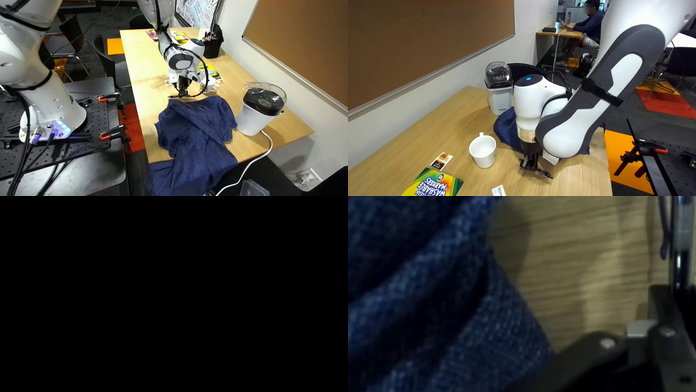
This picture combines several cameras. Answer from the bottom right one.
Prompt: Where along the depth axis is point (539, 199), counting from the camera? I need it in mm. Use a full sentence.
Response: The range from the camera to point (539, 199) is 171 mm.

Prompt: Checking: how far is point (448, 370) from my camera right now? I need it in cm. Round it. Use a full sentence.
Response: From the lens, point (448, 370) is about 14 cm away.

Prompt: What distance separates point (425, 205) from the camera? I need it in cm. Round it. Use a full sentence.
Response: The camera sees point (425, 205) at a depth of 11 cm.

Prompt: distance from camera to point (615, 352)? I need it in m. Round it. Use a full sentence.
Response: In this image, the depth of point (615, 352) is roughly 0.11 m.

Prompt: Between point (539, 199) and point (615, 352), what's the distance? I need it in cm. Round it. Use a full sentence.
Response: The direct distance between point (539, 199) and point (615, 352) works out to 8 cm.

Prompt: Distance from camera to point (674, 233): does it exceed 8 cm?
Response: yes

